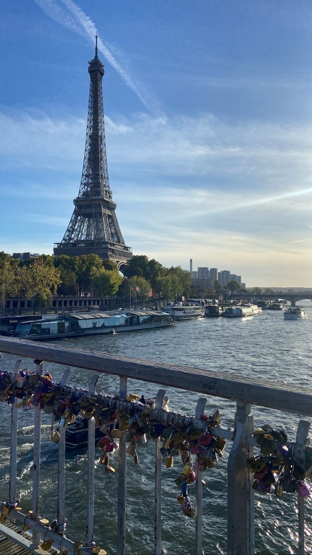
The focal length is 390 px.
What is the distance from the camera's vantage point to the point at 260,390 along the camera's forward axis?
7.03 feet

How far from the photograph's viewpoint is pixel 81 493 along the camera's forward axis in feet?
30.2

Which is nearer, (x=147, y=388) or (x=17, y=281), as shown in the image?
(x=147, y=388)

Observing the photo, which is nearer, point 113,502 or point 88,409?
point 88,409

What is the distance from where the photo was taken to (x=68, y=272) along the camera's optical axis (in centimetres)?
6875

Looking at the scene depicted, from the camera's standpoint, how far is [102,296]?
7525 centimetres

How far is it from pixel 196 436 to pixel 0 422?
13.7m

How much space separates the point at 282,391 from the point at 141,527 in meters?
7.38

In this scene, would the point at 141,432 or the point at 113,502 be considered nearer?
the point at 141,432

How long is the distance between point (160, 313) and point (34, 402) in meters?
53.1

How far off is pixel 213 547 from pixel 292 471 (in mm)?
6652

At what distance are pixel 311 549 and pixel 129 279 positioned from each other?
71302mm

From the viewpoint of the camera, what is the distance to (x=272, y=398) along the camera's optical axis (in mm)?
2105

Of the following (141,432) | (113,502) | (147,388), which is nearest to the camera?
(141,432)

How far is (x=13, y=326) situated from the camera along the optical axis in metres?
40.5

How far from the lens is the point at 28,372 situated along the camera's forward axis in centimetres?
358

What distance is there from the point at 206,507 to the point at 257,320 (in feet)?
224

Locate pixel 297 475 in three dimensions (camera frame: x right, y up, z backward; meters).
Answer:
(0.74, -1.04, -2.02)

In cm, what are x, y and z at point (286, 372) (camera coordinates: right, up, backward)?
(828, -599, -2438)

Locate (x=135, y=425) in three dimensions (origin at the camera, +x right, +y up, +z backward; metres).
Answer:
(-0.14, -1.02, -2.66)

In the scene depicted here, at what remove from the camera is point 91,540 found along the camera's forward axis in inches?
116

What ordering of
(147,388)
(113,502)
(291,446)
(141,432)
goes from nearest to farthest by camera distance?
(291,446)
(141,432)
(113,502)
(147,388)

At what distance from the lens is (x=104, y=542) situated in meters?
7.30
